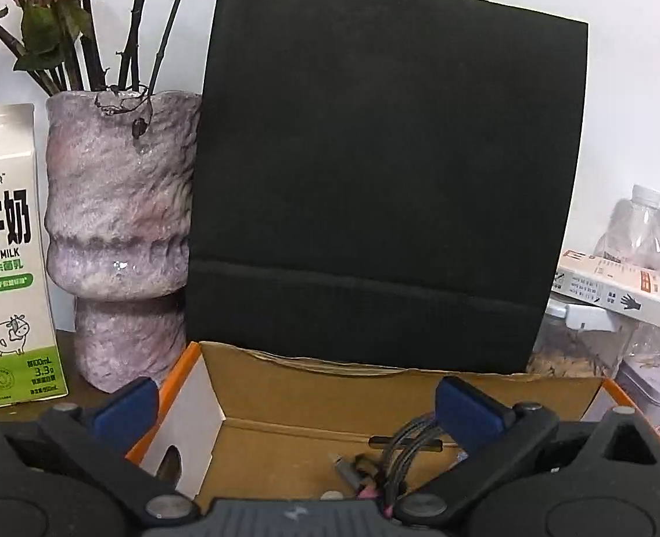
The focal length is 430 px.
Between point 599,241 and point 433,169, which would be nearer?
point 433,169

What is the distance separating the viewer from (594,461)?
0.066 meters

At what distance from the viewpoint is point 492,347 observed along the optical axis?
29.1 centimetres

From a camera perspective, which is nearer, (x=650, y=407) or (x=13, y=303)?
(x=13, y=303)

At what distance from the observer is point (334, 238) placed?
0.278m

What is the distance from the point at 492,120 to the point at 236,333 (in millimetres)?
222

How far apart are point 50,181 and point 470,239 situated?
0.959 ft

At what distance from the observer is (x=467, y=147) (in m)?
0.256

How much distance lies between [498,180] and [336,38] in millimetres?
135

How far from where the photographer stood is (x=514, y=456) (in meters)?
0.074

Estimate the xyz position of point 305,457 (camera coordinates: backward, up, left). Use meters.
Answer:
(-0.287, -0.134, 0.016)

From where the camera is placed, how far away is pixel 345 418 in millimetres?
305

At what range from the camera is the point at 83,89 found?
0.812ft

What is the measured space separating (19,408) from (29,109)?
23.6 cm

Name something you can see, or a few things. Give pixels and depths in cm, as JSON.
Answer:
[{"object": "milk carton", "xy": [1, 264], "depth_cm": 24.0}, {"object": "open cardboard box", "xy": [318, 392], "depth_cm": 29.7}, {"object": "black paper bag", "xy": [381, 177], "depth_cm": 26.6}]

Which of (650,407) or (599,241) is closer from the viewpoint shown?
(650,407)

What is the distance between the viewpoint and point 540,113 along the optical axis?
0.790ft

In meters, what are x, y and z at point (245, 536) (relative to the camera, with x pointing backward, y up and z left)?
(-0.051, -0.037, 0.011)
